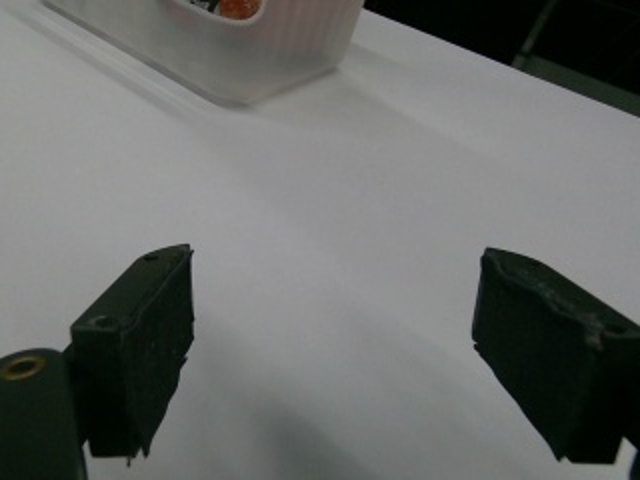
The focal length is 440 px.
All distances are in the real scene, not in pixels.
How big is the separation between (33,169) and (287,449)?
16.3 cm

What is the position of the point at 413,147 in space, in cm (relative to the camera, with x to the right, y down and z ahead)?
(5.6, -5.7, 27.0)

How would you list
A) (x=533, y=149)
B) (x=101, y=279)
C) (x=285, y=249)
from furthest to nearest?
(x=533, y=149)
(x=285, y=249)
(x=101, y=279)

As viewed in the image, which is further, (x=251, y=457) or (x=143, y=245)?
(x=143, y=245)

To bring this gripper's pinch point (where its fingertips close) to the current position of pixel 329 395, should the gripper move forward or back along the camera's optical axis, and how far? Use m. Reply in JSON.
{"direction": "forward", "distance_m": 0.031}

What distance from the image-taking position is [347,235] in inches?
7.88

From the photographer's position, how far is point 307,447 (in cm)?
13.0

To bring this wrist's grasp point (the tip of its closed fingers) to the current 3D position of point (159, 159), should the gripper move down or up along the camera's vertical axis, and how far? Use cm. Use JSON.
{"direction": "up", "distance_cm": 4.7}

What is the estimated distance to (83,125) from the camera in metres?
0.216

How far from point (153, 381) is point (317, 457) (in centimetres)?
7.4

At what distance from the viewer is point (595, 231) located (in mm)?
244

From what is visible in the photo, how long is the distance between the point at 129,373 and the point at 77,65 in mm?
260

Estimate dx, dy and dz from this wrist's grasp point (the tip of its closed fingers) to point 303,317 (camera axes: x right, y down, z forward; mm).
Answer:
(-8, 23, 51)

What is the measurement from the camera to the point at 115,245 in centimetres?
16.7

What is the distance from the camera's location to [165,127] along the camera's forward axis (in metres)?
0.229

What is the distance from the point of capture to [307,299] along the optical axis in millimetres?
170

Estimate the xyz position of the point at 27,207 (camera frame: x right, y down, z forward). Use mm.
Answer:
(-121, -14, 171)

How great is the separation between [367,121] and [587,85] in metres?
1.549

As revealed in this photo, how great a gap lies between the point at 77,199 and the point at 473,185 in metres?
0.205

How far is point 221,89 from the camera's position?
0.247m

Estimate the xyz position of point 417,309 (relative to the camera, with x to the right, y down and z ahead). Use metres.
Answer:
(0.038, 0.028, 0.177)

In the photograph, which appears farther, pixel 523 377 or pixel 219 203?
pixel 219 203

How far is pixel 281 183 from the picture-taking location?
0.714 feet

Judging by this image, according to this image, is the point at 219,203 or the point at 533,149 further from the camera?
the point at 533,149

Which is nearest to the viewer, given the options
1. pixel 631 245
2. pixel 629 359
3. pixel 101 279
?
pixel 629 359

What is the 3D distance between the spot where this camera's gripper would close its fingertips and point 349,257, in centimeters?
7.9

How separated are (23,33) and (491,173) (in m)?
0.313
